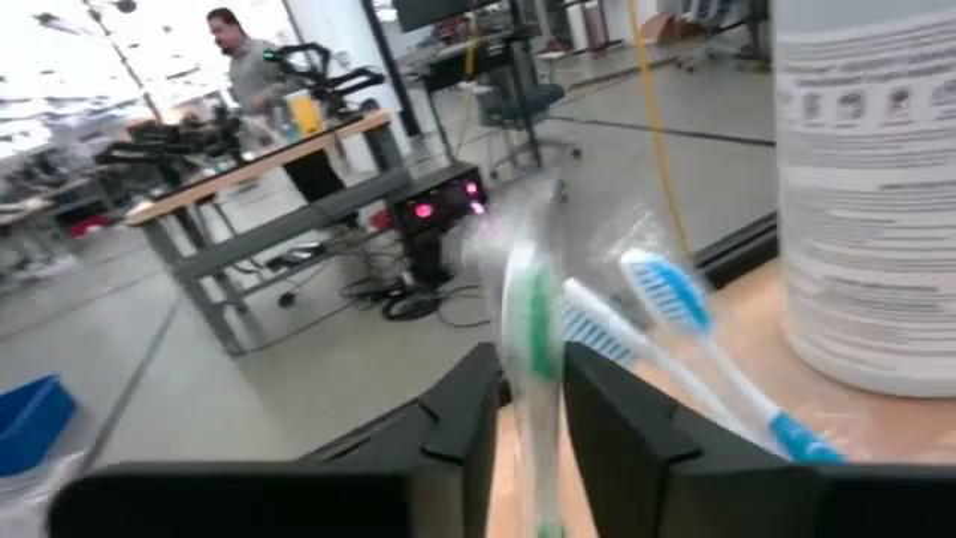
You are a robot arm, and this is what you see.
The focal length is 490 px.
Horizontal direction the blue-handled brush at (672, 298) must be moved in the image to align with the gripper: left.
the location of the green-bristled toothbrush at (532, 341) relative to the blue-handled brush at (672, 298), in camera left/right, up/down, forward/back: 4.0 cm left, 1.0 cm down and 1.3 cm back
